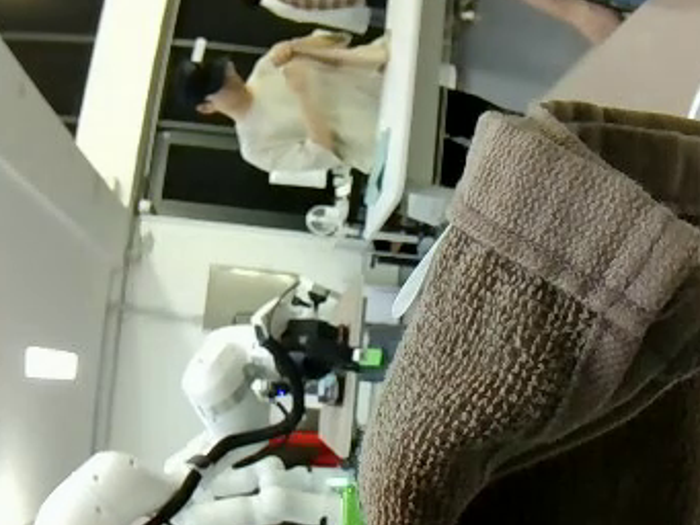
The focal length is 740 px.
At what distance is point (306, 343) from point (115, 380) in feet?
16.213

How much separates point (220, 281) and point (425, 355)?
580.9 centimetres

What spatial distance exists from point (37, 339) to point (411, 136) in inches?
117.54

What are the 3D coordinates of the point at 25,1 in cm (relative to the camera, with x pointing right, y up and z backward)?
(-258.4, 211.2, -540.3)

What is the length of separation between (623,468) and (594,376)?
0.125 feet

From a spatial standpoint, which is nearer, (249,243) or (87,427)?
(87,427)

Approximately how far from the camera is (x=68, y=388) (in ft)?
15.146

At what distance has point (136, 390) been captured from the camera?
222.91 inches

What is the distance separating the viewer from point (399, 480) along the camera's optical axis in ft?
0.363

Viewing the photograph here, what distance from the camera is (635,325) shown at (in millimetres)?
101

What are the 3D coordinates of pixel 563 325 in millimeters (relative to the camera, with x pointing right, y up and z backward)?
(30, -9, -104)

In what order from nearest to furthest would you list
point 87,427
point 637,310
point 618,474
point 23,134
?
1. point 637,310
2. point 618,474
3. point 23,134
4. point 87,427

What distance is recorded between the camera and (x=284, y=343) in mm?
1113

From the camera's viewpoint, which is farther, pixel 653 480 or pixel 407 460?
pixel 653 480

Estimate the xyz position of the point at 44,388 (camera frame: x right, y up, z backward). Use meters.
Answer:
(-1.814, -0.728, -4.171)

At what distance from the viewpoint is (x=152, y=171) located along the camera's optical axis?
5829mm

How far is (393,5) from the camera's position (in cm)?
234.9

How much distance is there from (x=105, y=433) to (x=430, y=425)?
5.939 m

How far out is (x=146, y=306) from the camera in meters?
5.770

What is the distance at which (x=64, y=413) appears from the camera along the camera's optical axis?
4.530 m

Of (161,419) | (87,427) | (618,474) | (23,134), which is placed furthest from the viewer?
(161,419)

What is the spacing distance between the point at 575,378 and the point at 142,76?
5856 millimetres

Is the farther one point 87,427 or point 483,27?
point 87,427
